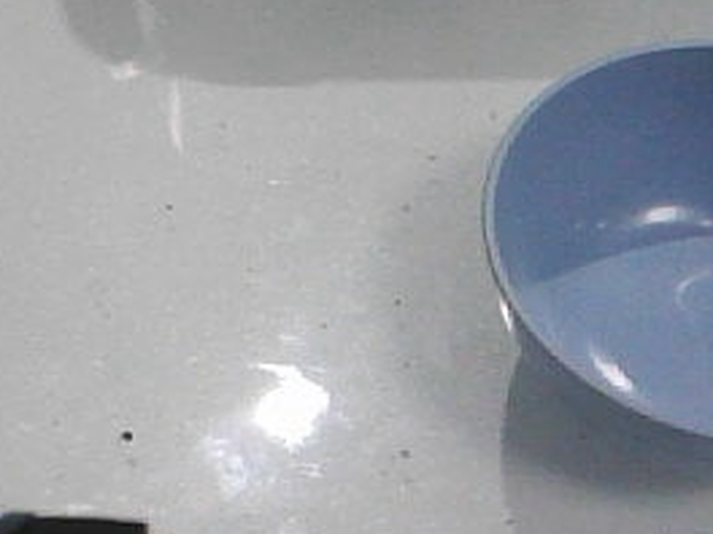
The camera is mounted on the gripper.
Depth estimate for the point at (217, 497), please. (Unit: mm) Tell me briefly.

360 millimetres or so.

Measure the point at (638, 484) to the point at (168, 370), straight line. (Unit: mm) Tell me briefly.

Estimated: 138 millimetres.

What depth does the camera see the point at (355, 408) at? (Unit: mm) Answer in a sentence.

I'd say 376 millimetres.

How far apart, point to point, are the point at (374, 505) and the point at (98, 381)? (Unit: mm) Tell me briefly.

Around 89 millimetres, point to point.

